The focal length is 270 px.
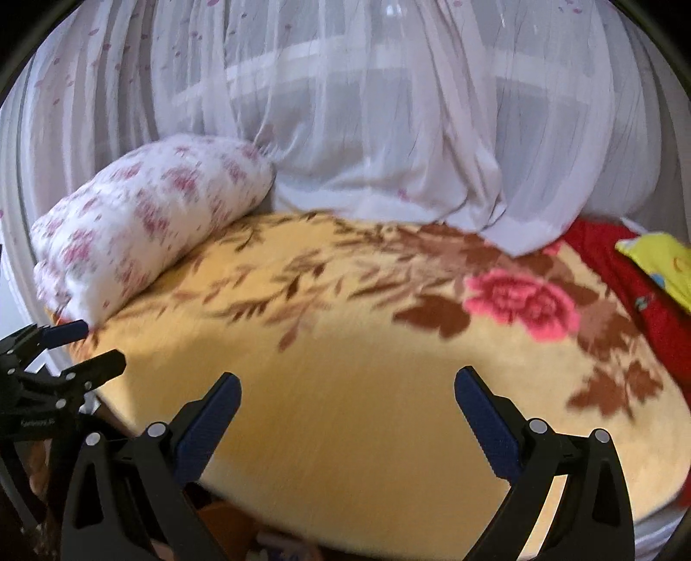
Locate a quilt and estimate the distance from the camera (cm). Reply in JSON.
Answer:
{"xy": [143, 255], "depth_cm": 36.2}

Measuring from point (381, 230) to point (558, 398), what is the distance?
48.1 cm

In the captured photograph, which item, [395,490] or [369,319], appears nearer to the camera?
[395,490]

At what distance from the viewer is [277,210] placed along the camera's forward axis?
0.769 meters

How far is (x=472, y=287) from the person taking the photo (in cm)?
38.3

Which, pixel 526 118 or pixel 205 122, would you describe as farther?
pixel 205 122

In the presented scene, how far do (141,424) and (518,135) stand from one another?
32.55 inches

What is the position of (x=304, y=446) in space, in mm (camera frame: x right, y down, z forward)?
(-32, 106, 169)

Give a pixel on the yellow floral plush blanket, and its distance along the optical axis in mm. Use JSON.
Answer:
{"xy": [389, 410], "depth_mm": 194}

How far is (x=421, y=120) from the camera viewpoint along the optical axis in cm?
45.4

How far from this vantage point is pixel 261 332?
0.306 meters

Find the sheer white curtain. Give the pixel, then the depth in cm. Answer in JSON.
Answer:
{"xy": [367, 130], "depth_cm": 53.8}

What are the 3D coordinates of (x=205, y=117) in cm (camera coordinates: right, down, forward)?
(-46.2, -59.3, 61.7)

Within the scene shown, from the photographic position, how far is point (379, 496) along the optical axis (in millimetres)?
136

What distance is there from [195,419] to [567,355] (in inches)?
14.47

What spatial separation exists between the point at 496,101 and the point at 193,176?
67.6cm

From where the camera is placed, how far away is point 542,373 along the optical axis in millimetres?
222

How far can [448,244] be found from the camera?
515mm

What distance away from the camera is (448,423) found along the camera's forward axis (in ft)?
0.589

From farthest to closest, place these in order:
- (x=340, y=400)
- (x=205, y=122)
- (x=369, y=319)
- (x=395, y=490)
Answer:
(x=205, y=122) → (x=369, y=319) → (x=340, y=400) → (x=395, y=490)
